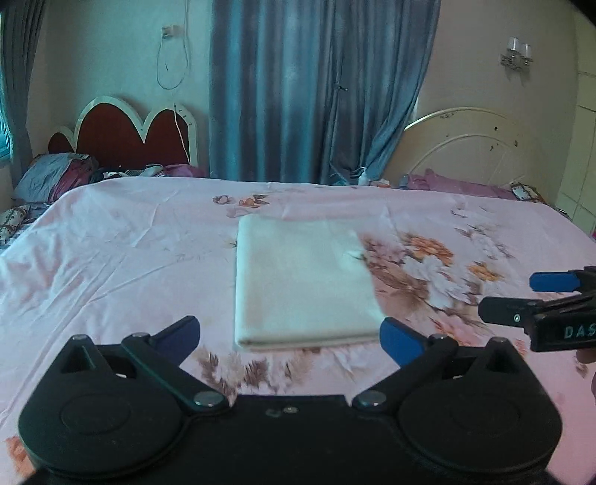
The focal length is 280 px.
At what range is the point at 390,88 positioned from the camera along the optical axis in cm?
147.8

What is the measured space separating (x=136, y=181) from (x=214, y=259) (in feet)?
1.561

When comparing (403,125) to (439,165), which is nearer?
(403,125)

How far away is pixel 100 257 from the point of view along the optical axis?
1.359ft

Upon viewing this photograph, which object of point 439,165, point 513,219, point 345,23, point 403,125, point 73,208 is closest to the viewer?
point 73,208

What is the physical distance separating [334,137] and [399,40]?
2.740 ft

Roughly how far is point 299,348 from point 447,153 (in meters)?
1.990

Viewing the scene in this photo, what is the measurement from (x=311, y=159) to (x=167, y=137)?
99.1 centimetres

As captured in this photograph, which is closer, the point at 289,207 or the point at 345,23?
the point at 289,207

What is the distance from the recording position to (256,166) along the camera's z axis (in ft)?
5.764

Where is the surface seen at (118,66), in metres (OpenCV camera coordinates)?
(-1.244, -1.342, 1.359)

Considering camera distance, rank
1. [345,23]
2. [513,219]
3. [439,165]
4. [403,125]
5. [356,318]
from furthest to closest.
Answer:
[439,165], [403,125], [345,23], [513,219], [356,318]

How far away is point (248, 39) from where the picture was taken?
1297 mm

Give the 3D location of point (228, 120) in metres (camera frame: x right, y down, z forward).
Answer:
(-0.400, -0.844, 1.583)

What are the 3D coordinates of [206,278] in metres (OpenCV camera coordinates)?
(-0.126, 0.037, 0.401)

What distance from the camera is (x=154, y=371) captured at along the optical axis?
0.071m

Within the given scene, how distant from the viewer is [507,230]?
603 mm

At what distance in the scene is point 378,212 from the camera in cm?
62.4

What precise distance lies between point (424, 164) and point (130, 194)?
1849 mm

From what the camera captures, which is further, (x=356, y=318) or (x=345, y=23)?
(x=345, y=23)

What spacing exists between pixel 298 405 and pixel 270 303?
275 mm

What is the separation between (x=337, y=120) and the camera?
5.242ft

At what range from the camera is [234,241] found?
0.489 m
